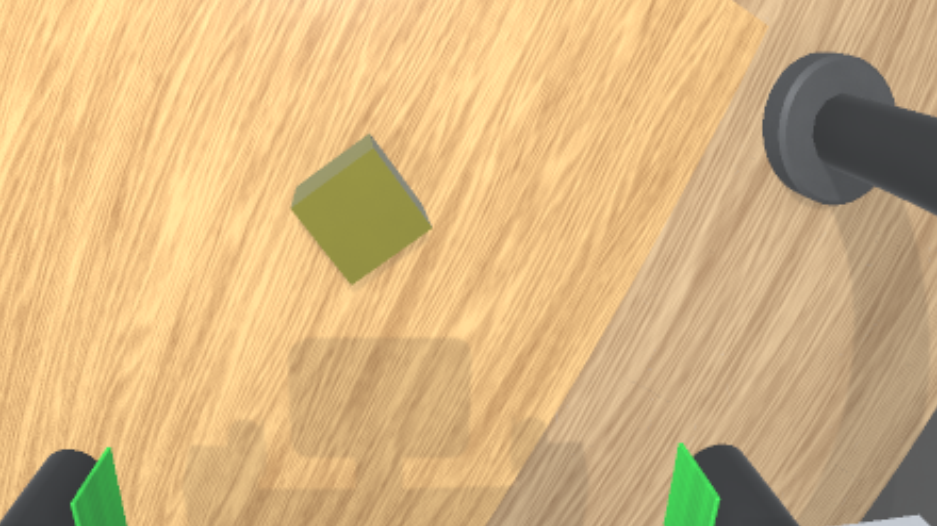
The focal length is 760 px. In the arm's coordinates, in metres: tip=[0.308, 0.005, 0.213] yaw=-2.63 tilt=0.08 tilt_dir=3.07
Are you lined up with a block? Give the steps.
Block: pixel (360, 209)
Going straight down, the gripper lands at: (359, 187)
Error right in the image ≈ 0.000 m
Error up in the image ≈ -0.010 m
Image right, in the arm's axes = (cos(yaw), sin(yaw)) = (cos(-2.63), sin(-2.63)) = (-0.872, -0.490)
Image up, in the arm's axes = (-sin(yaw), cos(yaw)) = (0.490, -0.872)
Move = error right × image right + error up × image up = 0.000 × (-0.872, -0.490) + (-0.010) × (0.490, -0.872) = (-0.005, 0.009) m
New position = tip + move = (0.308, 0.005) + (-0.005, 0.009) = (0.303, 0.014) m
Distance to move = √((-0.005)² + 0.009²) = 0.010 m
Lined up (within 0.02 m)? 0.010 < 0.02, so yes
